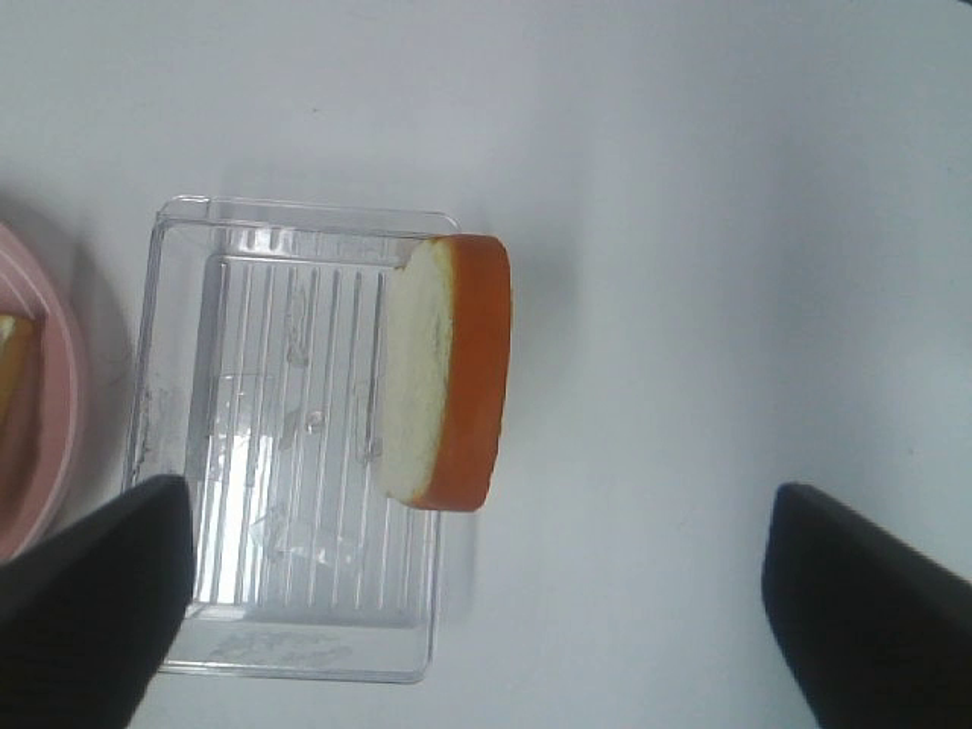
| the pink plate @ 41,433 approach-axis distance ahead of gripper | 22.1 centimeters |
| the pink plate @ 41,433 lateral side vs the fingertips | left |
